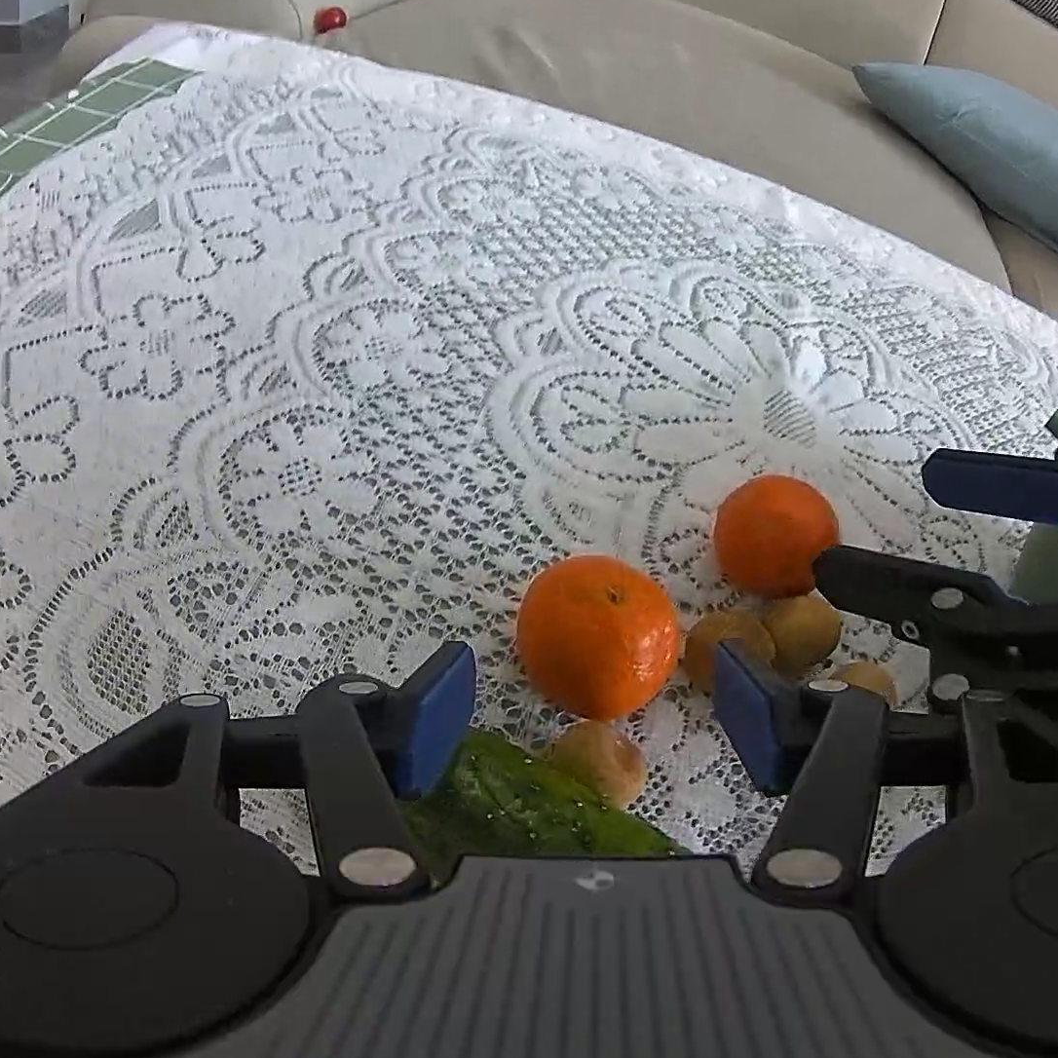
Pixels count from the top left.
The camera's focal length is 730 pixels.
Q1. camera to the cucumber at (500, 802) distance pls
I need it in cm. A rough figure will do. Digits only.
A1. 15

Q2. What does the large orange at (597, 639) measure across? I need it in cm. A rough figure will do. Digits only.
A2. 4

